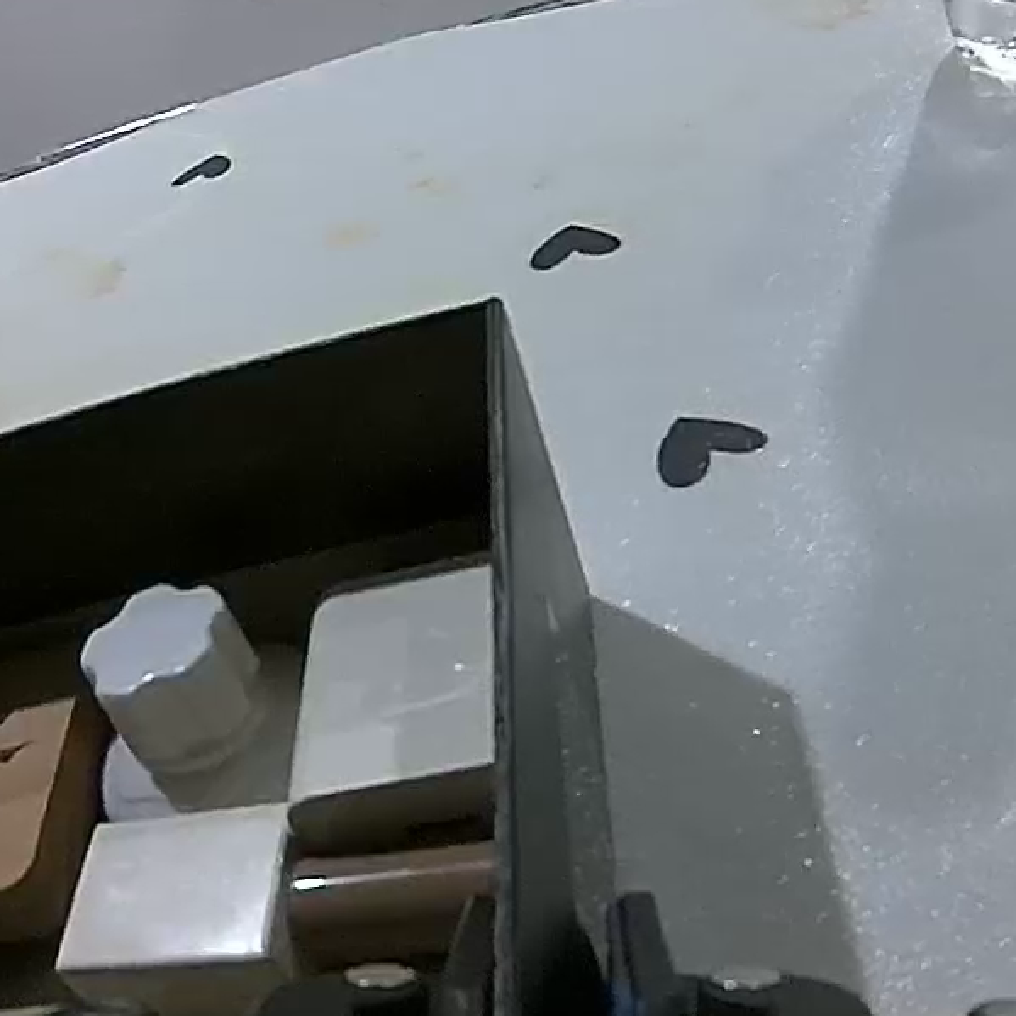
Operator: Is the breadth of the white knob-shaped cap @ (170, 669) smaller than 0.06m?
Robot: Yes
